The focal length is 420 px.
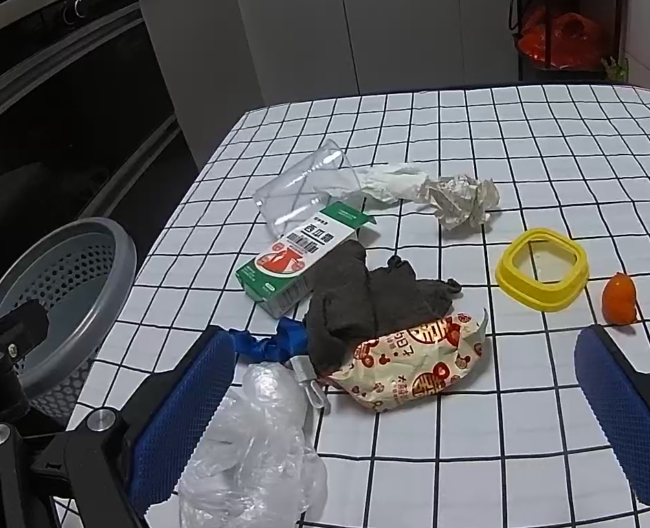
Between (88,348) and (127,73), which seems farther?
(127,73)

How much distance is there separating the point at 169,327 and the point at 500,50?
1231 millimetres

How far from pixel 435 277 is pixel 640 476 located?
280mm

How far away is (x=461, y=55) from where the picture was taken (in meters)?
1.155

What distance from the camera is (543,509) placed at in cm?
18.7

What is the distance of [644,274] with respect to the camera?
27.4 centimetres

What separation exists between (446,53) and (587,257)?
1091 millimetres

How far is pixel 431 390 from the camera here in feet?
0.832

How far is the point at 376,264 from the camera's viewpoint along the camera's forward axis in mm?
364

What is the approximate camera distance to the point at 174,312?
0.381m

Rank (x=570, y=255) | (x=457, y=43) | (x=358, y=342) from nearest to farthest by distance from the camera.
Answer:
1. (x=358, y=342)
2. (x=570, y=255)
3. (x=457, y=43)

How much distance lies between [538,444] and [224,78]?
1.244 m

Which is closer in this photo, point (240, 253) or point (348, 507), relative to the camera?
point (348, 507)

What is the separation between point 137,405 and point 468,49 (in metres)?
1.347

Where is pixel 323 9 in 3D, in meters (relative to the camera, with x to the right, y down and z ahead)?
(-0.036, -0.791, 1.154)

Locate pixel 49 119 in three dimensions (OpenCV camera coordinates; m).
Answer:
(-0.501, -0.230, 0.596)

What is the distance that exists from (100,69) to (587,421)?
0.926 meters

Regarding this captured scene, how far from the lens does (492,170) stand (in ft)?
1.384

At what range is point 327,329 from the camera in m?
0.287

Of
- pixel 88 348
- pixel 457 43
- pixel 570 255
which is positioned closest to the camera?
pixel 570 255

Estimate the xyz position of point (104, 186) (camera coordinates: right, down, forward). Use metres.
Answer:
(-0.449, -0.141, 0.756)

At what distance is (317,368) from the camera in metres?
0.287

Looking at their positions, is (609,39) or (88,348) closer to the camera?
(88,348)
